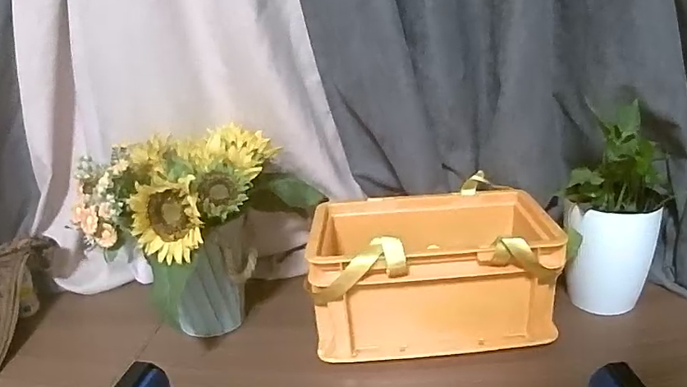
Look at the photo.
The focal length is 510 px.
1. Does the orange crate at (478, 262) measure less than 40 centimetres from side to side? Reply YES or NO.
YES.
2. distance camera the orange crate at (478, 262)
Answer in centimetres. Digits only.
54
